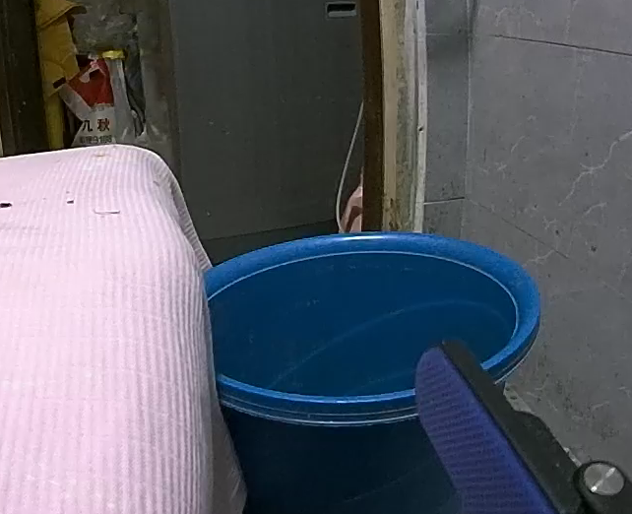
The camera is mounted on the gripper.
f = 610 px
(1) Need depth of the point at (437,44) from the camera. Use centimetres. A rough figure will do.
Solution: Somewhere near 98 centimetres.
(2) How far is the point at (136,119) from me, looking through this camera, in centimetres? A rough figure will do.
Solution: I'd say 175 centimetres.
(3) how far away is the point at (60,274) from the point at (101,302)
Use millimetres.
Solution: ~33 millimetres
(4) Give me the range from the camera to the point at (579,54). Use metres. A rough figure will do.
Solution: Roughly 0.75 metres.
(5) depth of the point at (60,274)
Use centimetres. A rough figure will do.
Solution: The camera is 28 centimetres from the point at (60,274).
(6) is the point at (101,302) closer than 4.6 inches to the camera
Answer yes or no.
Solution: No
